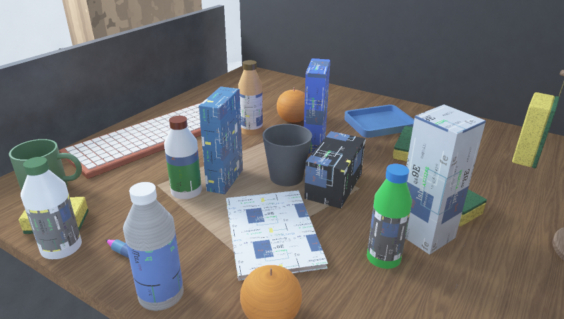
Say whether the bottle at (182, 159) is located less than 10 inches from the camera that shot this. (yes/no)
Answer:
No.
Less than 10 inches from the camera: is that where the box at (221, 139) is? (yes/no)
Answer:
No.
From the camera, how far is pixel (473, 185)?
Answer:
Around 34.2 inches.
